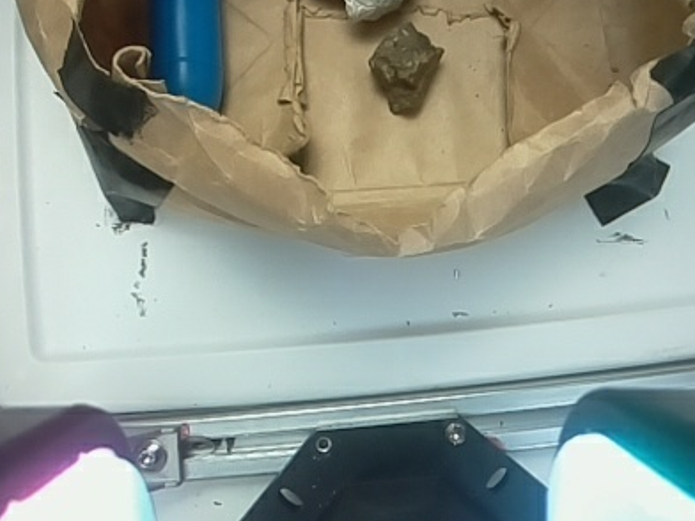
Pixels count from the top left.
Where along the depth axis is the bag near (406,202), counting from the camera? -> about 28.5cm
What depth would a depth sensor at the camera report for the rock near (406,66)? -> about 26.6cm
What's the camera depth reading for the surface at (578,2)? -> about 29.0cm
